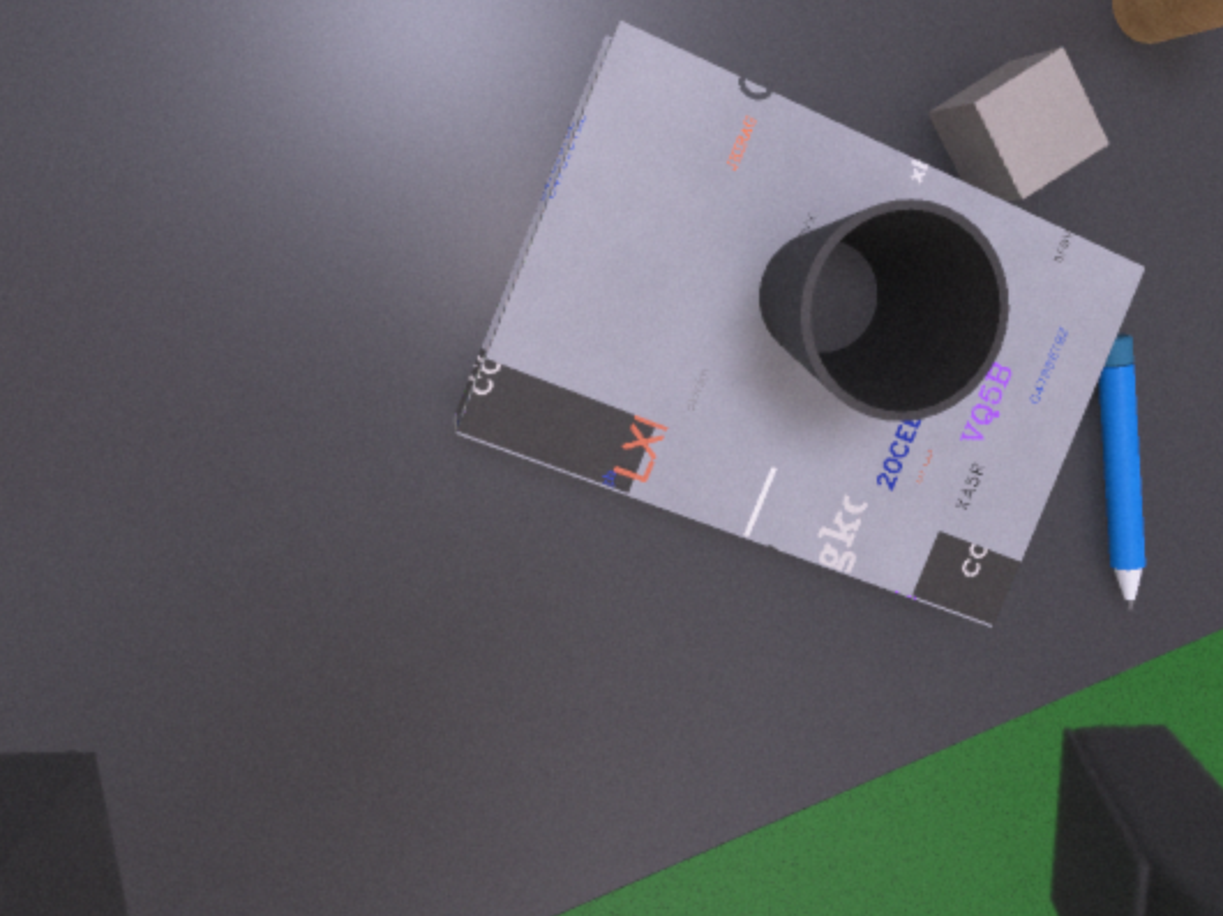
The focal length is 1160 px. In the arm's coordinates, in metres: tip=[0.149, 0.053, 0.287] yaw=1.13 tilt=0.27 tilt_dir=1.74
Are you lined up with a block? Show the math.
Block: pixel (1021, 125)
Going straight down, the gripper lands at: (459, 368)
Error right in the image ≈ 0.203 m
Error up in the image ≈ 0.081 m
Image right, in the arm's axes = (cos(yaw), sin(yaw)) = (cos(1.13), sin(1.13)) = (0.427, 0.904)
Image up, in the arm's axes = (-sin(yaw), cos(yaw)) = (-0.904, 0.427)
Move = error right * image right + error up * image up = 0.203 * (0.427, 0.904) + 0.081 * (-0.904, 0.427) = (0.013, 0.218) m
New position = tip + move = (0.149, 0.053) + (0.013, 0.218) = (0.162, 0.271) m
Distance to move = sqrt(0.013^2 + 0.218^2) = 0.218 m
Lined up (within 0.02 m)? 0.218 >= 0.02, so no
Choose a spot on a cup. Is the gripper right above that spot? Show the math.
Cup: pixel (889, 308)
Going straight down, the gripper lands at: (459, 368)
Error right in the image ≈ 0.149 m
Error up in the image ≈ 0.019 m
Image right, in the arm's axes = (cos(yaw), sin(yaw)) = (cos(1.13), sin(1.13)) = (0.427, 0.904)
Image up, in the arm's axes = (-sin(yaw), cos(yaw)) = (-0.904, 0.427)
Move = error right * image right + error up * image up = 0.149 * (0.427, 0.904) + 0.019 * (-0.904, 0.427) = (0.046, 0.143) m
New position = tip + move = (0.149, 0.053) + (0.046, 0.143) = (0.195, 0.196) m
Distance to move = sqrt(0.046^2 + 0.143^2) = 0.150 m
Lined up (within 0.02 m)? 0.150 >= 0.02, so no
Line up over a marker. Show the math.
Marker: pixel (1122, 467)
Going straight down, the gripper lands at: (459, 368)
Error right in the image ≈ 0.264 m
Error up in the image ≈ -0.054 m
Image right, in the arm's axes = (cos(yaw), sin(yaw)) = (cos(1.13), sin(1.13)) = (0.427, 0.904)
Image up, in the arm's axes = (-sin(yaw), cos(yaw)) = (-0.904, 0.427)
Move = error right * image right + error up * image up = 0.264 * (0.427, 0.904) + (-0.054) * (-0.904, 0.427) = (0.162, 0.216) m
New position = tip + move = (0.149, 0.053) + (0.162, 0.216) = (0.311, 0.269) m
Distance to move = sqrt(0.162^2 + 0.216^2) = 0.270 m
Lined up to begin with (within 0.02 m)? 0.270 >= 0.02, so no
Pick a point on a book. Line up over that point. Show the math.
Book: pixel (700, 372)
Going straight down, the gripper lands at: (459, 368)
Error right in the image ≈ 0.084 m
Error up in the image ≈ -0.002 m
Image right, in the arm's axes = (cos(yaw), sin(yaw)) = (cos(1.13), sin(1.13)) = (0.427, 0.904)
Image up, in the arm's axes = (-sin(yaw), cos(yaw)) = (-0.904, 0.427)
Move = error right * image right + error up * image up = 0.084 * (0.427, 0.904) + (-0.002) * (-0.904, 0.427) = (0.038, 0.075) m
New position = tip + move = (0.149, 0.053) + (0.038, 0.075) = (0.187, 0.128) m
Distance to move = sqrt(0.038^2 + 0.075^2) = 0.084 m
Lined up to begin with (within 0.02 m)? 0.084 >= 0.02, so no
